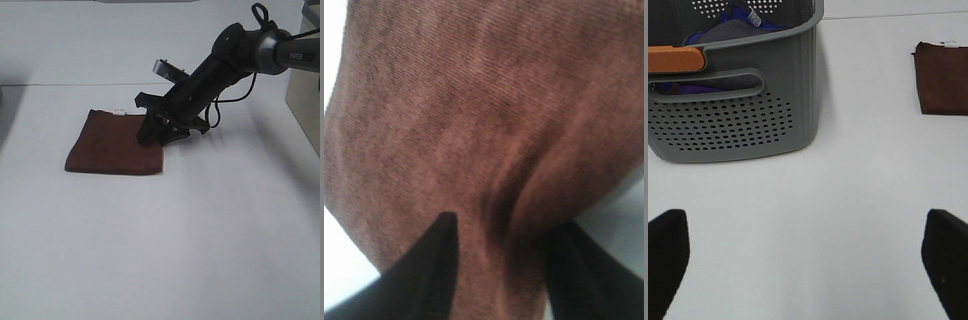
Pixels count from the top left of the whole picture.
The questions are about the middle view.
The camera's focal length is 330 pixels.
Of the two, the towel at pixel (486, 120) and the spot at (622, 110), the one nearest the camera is the spot at (622, 110).
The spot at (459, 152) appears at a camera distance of 5.4in.
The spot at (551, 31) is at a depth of 4.0in.
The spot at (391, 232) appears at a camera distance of 6.7in.
